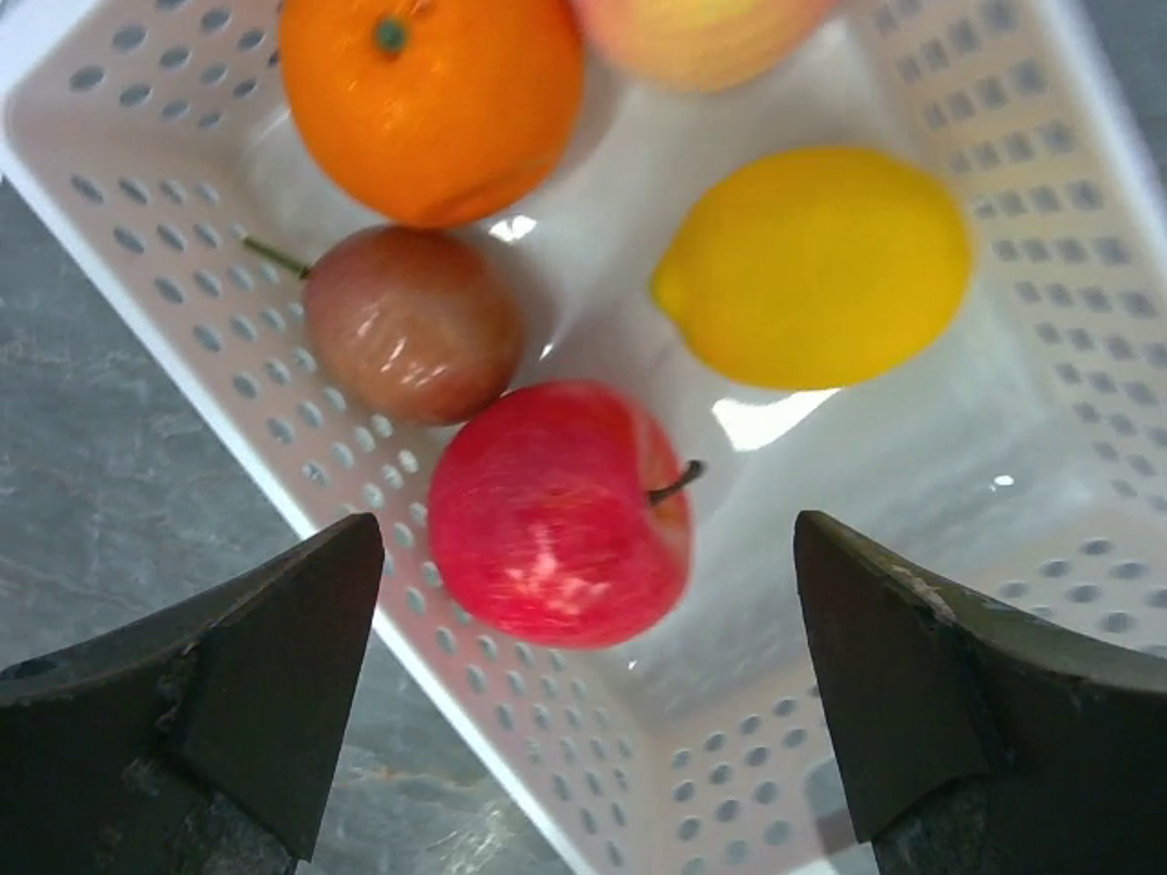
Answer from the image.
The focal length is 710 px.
To pick up the yellow lemon, how wide is it across? -> 8.1 centimetres
The brown-red fruit less wide than 10 centimetres? -> yes
How far back from the lens is the red apple? -> 18.0 centimetres
Does a 20 centimetres opening suffice to grasp the red apple across its width? -> yes
The white basket vs the brown-red fruit, which is nearer the lens? -> the brown-red fruit
